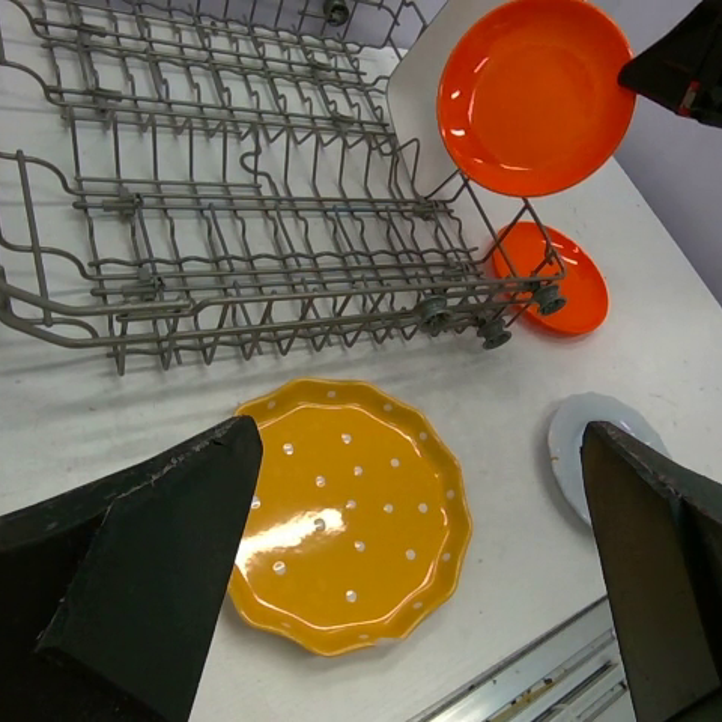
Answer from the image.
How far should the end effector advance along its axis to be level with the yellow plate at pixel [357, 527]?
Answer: 9.6 cm.
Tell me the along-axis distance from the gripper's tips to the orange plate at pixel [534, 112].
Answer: 36.3 cm.
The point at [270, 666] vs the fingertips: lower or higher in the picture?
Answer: Lower.
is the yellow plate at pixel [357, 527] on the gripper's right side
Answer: No.
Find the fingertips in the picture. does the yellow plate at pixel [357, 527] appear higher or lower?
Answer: Lower.
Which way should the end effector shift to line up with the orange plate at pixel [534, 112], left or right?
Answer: Right.
